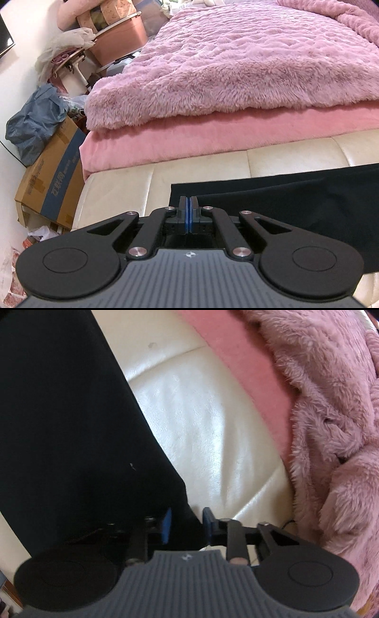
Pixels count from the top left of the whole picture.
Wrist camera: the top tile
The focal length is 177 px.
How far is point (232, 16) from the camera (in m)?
0.85
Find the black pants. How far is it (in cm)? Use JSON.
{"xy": [296, 201], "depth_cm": 22.7}
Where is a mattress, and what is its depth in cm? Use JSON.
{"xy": [190, 137], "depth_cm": 39.0}
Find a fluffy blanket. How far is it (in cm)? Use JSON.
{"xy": [236, 61], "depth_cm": 33.3}
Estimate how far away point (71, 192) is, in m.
0.96
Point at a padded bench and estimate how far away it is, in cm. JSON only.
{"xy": [123, 189], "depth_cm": 38.4}
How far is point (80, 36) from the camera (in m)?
0.88
